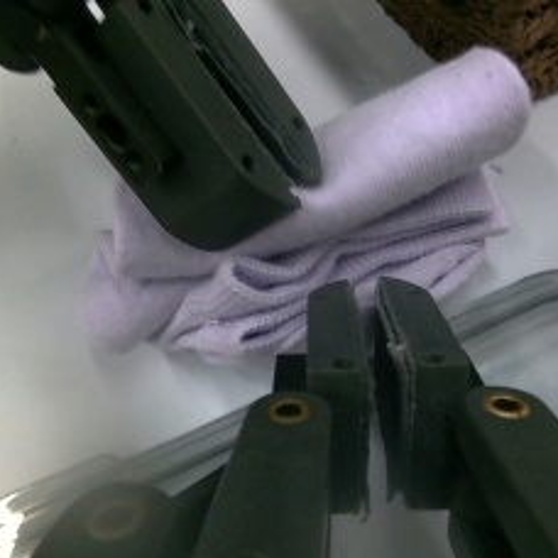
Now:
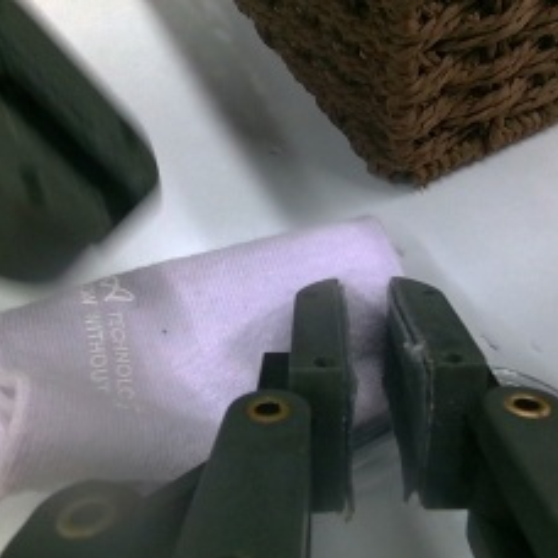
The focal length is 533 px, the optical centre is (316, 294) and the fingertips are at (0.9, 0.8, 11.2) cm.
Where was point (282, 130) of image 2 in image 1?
[371, 61]
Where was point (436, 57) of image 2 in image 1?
out of view
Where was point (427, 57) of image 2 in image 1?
out of view
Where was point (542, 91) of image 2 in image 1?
out of view
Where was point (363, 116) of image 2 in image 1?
[464, 35]
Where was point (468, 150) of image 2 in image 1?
out of view
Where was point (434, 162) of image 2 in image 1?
[534, 81]
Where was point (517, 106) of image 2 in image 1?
out of view
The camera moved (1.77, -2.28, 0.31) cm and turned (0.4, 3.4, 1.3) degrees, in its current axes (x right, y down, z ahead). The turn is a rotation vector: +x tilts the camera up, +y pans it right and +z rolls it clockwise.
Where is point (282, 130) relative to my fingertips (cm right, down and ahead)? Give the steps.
Same point in image 1: (371, 61)
Lens distortion: small
Corrected for the turn = (371, 61) rotated by (-0.4, -3.4, -1.3) degrees = (334, 66)
Shift in y = 66 - 130 = -64 px
Pixels from centre = 66 - 294 = -228 px
Depth = (focal length · move down - pixels from centre · move ahead) / shift = (533 · (-2.28) - (-228) · 0.31) / (-64) = (-1215.24 - (-70.68)) / (-64) = -1144.56 / (-64) = 17.9 cm
Right of the camera = (x - centre x) · depth / focal length = (282 - 316) · 17.9 / 533 = -1.1 cm
Down from the camera = (y - centre y) · depth / focal length = (130 - 294) · 17.9 / 533 = -5.5 cm
Offset = (right, down, depth) - fingertips = (-1.1, -5.5, 17.9) - (0.9, 0.8, 11.2) = (-2.0, -6.3, 6.7) cm
Between the fingers? no
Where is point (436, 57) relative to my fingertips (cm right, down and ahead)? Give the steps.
Same point in image 1: out of view, so can't triangulate
Depth by eye ≈ 12.2 cm
Right of the camera = (x - centre x) · depth / focal length = (436 - 316) · 12.2 / 533 = 2.7 cm
Down from the camera = (y - centre y) · depth / focal length = (57 - 294) · 12.2 / 533 = -5.4 cm
Offset = (right, down, depth) - fingertips = (2.7, -5.4, 12.2) - (0.9, 0.8, 11.2) = (1.8, -6.2, 1.0) cm
Between the fingers? no
